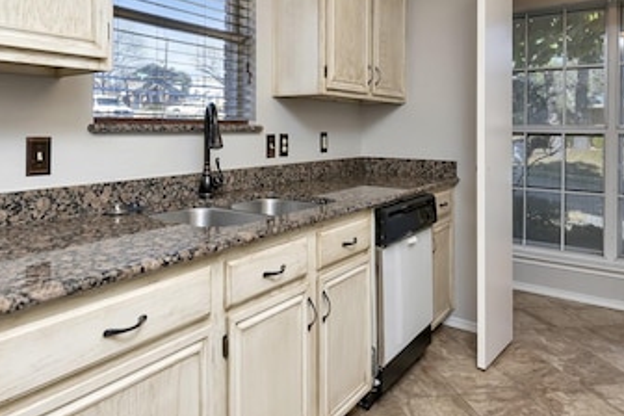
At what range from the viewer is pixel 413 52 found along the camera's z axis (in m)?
3.20

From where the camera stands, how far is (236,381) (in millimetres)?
1438

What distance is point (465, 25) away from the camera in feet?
9.89

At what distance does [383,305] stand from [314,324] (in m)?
0.51

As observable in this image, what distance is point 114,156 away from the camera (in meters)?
1.73

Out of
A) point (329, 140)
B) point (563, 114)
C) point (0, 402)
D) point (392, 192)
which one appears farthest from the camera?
point (563, 114)

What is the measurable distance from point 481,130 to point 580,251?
1872mm

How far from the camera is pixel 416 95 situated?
10.6 feet

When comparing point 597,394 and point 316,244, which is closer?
point 316,244

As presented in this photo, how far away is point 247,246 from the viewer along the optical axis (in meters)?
1.42

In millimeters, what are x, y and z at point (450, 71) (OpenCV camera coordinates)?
(861, -888, 3093)

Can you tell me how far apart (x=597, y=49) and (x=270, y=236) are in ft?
10.7

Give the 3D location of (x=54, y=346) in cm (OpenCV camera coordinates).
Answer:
(-51, 27, 94)

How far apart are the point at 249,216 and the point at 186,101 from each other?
0.62 meters

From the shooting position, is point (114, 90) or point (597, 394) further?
point (597, 394)

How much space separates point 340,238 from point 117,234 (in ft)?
2.83

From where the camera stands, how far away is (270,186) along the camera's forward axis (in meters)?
2.50

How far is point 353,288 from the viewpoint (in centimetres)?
202

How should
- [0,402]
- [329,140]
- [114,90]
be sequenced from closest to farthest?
[0,402] → [114,90] → [329,140]

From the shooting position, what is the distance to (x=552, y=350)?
2981 millimetres

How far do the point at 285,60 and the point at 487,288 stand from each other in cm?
154

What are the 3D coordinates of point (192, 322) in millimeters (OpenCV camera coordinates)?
(-318, 287, 1260)
